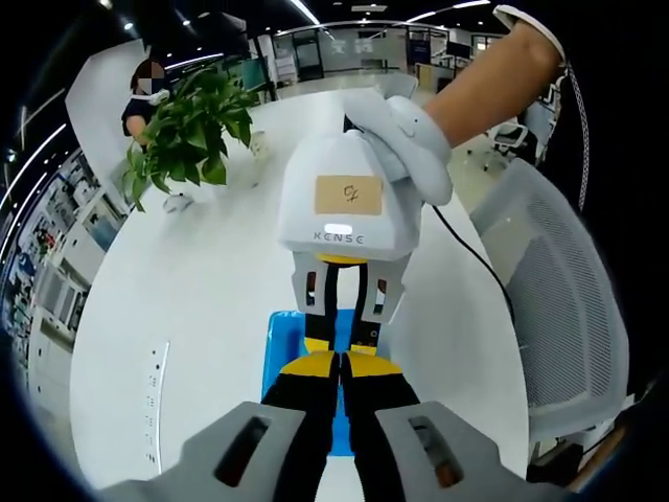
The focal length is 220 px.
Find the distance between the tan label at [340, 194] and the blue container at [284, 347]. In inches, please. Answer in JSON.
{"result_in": 9.7}
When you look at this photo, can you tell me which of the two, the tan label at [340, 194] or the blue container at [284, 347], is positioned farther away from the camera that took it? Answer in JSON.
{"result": "blue container"}
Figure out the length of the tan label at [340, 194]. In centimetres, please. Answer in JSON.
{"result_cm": 2.5}
